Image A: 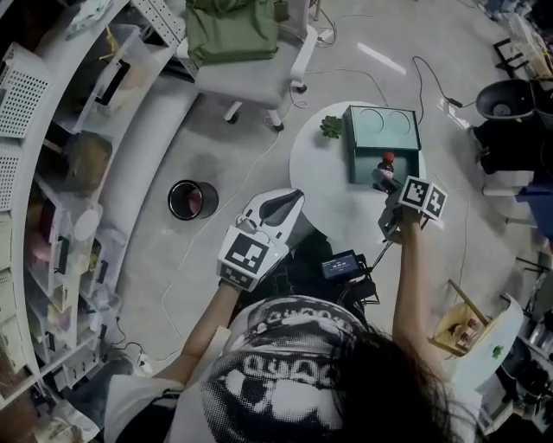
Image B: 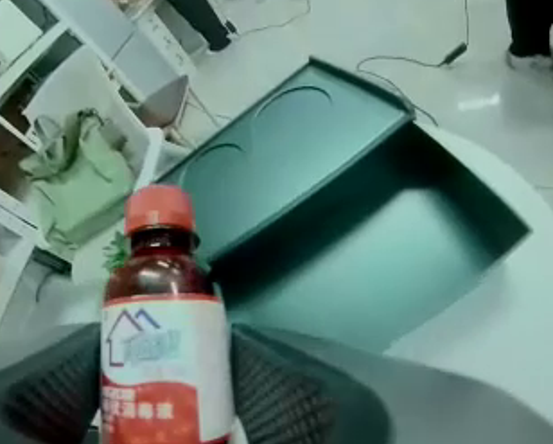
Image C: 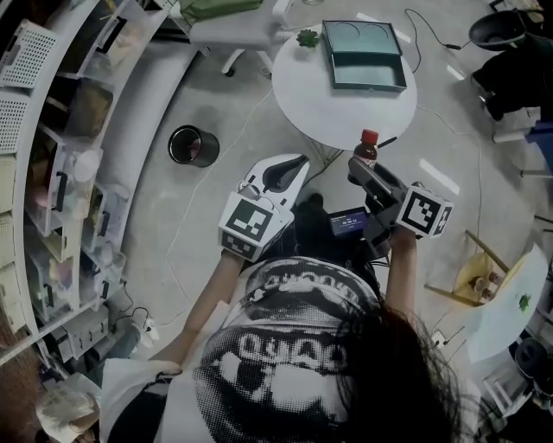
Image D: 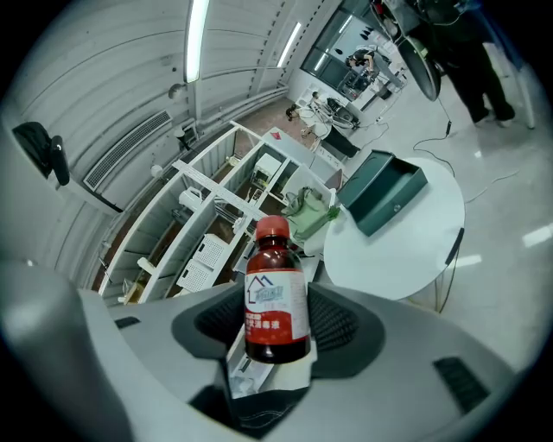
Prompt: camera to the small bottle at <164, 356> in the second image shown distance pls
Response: 8.6cm

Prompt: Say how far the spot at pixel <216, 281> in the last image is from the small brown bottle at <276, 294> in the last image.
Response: 156.4cm

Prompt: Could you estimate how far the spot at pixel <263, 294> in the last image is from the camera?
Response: 8.9cm

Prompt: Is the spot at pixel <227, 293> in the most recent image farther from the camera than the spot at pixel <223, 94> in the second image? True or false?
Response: False

